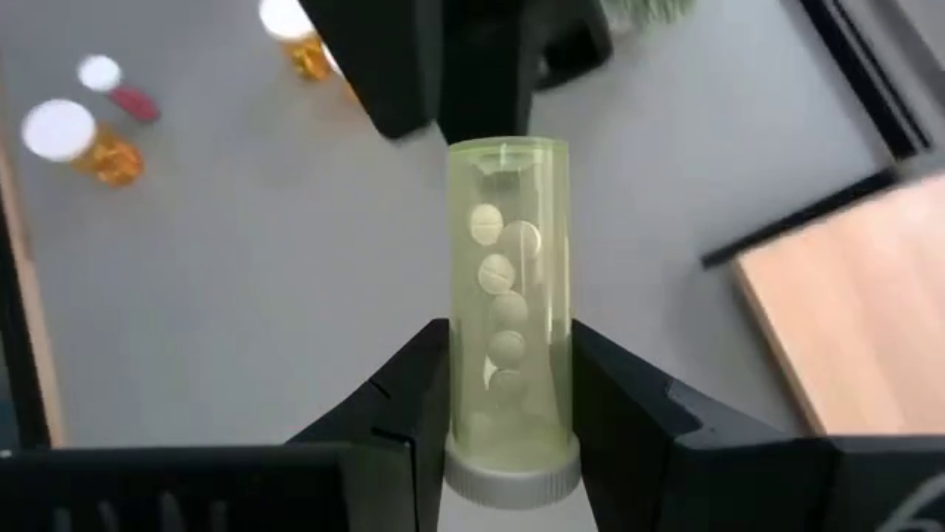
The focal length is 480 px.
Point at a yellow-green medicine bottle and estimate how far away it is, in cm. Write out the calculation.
Position in the image: (508, 281)
Edge pixels: (451, 322), (570, 322)
Size in the image = 570 - 451 = 119 px
Real size ~ 2.2 cm
Depth = focal length * real size / size in the image = 480 * 2.2 / 119 = 8.9 cm
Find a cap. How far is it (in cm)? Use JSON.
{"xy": [510, 476], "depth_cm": 8.1}
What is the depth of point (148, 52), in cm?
42.9
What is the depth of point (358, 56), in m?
0.09
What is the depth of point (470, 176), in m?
0.09
